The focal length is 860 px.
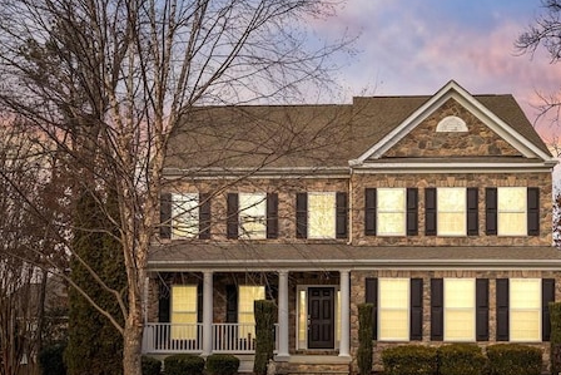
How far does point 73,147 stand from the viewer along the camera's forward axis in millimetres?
14313

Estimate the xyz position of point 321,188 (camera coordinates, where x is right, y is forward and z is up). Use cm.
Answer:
(116, 2462, -4)

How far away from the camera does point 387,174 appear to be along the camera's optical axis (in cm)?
2359

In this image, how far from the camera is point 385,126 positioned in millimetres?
25659

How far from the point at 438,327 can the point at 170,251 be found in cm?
761

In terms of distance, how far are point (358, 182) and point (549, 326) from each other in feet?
20.8

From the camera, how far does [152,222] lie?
48.1 feet

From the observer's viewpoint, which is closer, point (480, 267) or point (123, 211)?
point (123, 211)

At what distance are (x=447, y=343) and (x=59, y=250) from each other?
1138 cm

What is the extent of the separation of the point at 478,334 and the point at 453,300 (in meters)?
1.10

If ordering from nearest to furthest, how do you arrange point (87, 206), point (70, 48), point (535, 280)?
1. point (70, 48)
2. point (87, 206)
3. point (535, 280)

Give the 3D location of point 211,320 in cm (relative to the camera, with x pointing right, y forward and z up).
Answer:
(-189, 2355, -362)

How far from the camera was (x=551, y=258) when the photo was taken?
871 inches

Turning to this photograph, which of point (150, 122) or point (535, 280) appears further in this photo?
point (535, 280)

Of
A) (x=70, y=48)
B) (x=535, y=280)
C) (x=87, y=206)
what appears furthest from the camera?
(x=535, y=280)

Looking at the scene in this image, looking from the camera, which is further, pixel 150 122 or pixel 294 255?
pixel 294 255

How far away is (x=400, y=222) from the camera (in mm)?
23626

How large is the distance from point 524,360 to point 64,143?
41.3 feet

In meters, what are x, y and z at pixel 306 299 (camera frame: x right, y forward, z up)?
(0.74, 24.84, -3.22)

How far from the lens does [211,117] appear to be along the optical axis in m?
14.8

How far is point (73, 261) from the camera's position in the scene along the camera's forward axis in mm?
20233

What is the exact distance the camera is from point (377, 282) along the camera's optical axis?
23.0 m

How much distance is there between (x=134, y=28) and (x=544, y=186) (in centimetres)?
1371
